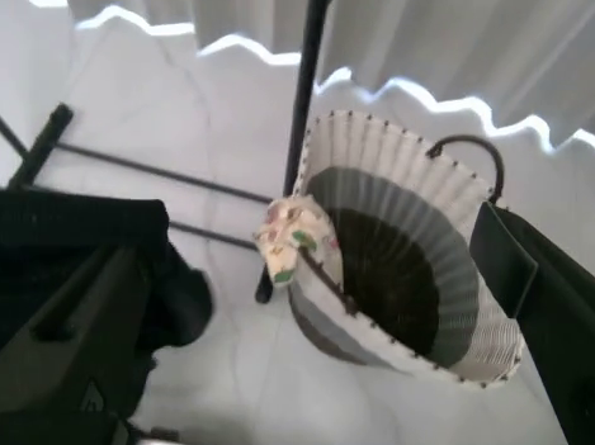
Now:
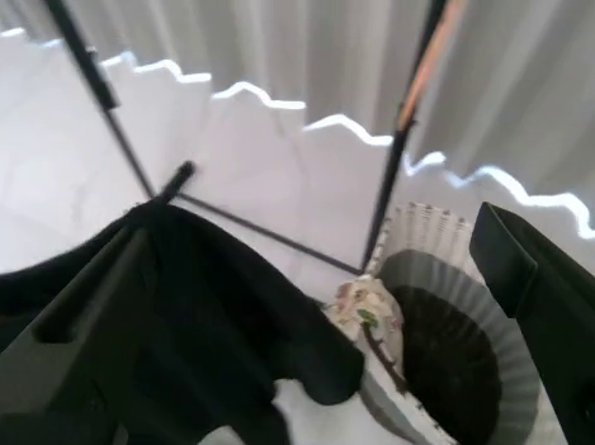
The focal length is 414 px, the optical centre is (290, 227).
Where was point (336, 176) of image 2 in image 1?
[241, 104]
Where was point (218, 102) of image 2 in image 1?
[86, 32]
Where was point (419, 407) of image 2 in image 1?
[372, 325]
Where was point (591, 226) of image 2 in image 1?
[495, 125]
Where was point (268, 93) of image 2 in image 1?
[145, 18]
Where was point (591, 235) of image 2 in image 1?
[496, 133]
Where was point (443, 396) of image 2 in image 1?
[383, 312]
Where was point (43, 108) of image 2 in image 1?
out of view
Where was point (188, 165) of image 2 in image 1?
[62, 110]
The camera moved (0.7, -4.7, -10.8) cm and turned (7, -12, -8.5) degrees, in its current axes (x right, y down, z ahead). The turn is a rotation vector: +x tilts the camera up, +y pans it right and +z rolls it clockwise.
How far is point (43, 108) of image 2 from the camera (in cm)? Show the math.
Same point in image 1: out of view, so can't triangulate
Estimated depth ≈ 163.7 cm
